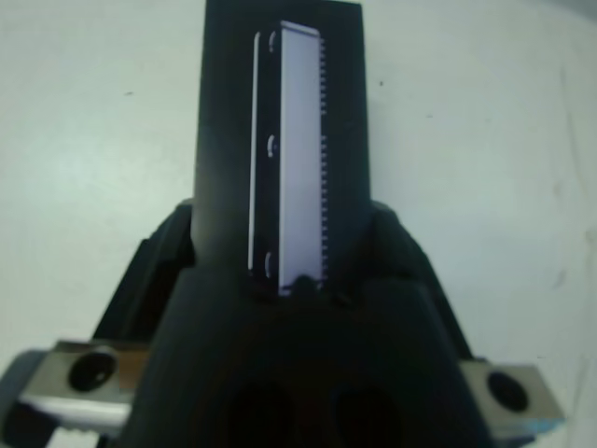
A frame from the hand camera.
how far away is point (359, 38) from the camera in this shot 10.1 cm.
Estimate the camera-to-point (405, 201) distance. 15.4 cm.
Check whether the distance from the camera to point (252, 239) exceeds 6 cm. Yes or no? Yes.
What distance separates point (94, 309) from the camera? 12.8 cm.
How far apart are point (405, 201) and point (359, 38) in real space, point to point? 8.6 cm.
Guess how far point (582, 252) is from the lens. 16.8 cm.
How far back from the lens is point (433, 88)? 16.1 cm.
